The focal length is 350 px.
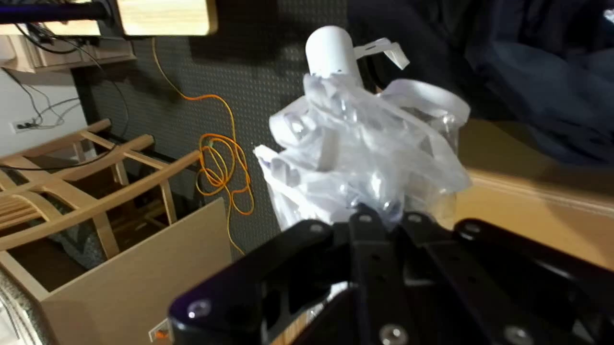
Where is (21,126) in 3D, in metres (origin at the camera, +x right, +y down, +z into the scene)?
(-1.676, -0.274, 2.052)

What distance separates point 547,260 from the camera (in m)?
0.104

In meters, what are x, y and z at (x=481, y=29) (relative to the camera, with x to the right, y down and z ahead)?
(0.191, -0.160, 0.390)

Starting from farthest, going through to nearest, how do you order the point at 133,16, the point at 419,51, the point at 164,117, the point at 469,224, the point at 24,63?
the point at 164,117
the point at 24,63
the point at 133,16
the point at 419,51
the point at 469,224

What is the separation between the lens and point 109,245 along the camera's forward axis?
163.1cm

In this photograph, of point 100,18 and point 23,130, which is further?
point 23,130

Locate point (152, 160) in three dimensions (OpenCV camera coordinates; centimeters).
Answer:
(-84.3, -7.0, 189.1)

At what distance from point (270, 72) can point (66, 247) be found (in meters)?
1.337

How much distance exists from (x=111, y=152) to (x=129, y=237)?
0.560 meters

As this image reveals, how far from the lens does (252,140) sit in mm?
1666

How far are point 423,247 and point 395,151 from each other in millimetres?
57

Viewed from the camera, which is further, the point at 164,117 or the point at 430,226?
the point at 164,117

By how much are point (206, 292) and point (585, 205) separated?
0.436 meters

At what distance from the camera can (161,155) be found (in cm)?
214.2

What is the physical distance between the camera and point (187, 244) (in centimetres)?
182.2

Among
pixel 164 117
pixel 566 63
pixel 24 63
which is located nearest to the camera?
pixel 566 63

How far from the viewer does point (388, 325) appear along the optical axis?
0.072 metres

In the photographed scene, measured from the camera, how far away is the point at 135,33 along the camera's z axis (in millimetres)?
625

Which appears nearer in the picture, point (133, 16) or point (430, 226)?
point (430, 226)

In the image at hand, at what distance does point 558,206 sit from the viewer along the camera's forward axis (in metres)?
0.396

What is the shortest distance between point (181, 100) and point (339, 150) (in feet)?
6.033

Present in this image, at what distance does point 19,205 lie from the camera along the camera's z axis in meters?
1.496
